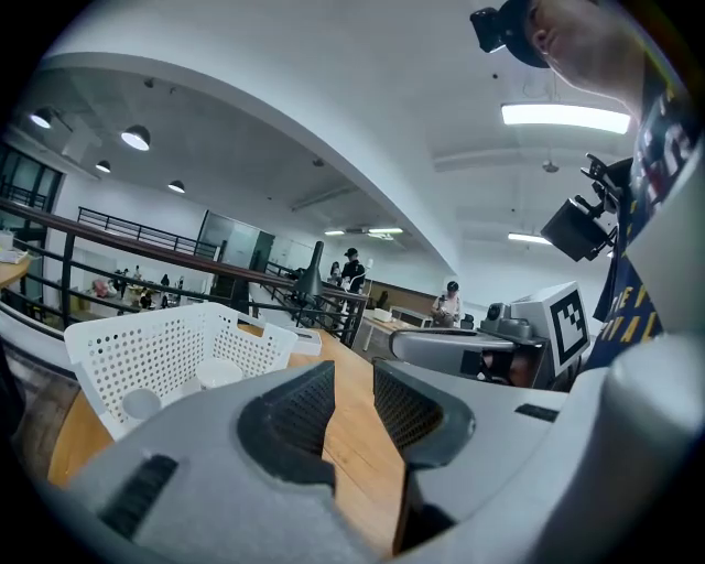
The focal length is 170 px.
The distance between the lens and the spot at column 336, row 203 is 16ft.
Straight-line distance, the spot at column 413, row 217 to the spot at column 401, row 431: 8ft.
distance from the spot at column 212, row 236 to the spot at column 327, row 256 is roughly 14ft
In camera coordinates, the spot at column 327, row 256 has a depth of 20ft.
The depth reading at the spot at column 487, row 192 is 8ft.
